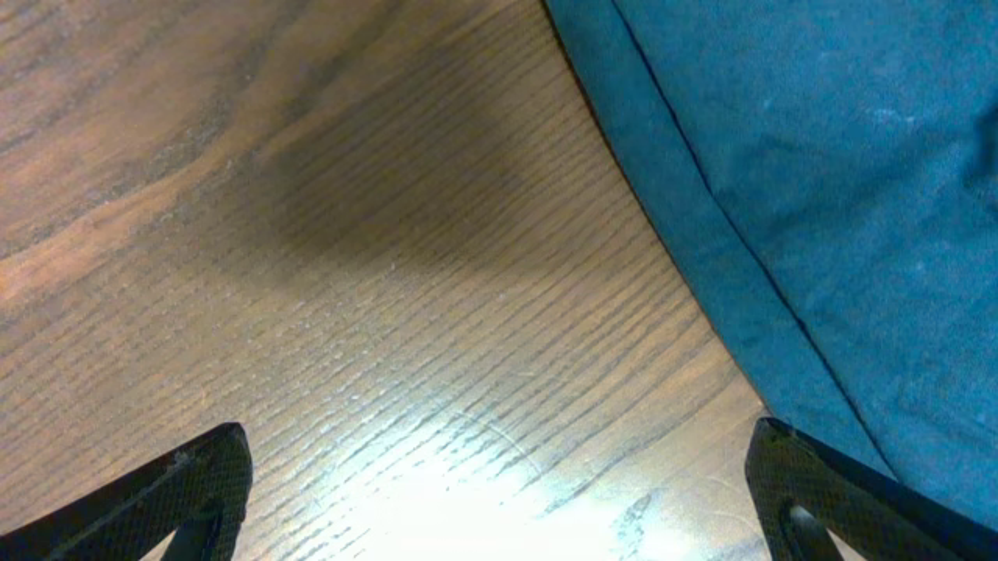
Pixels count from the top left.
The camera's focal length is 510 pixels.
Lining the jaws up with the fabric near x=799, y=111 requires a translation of 0.109 m to the right and 0.051 m up.
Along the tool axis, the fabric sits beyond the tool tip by 0.119 m.
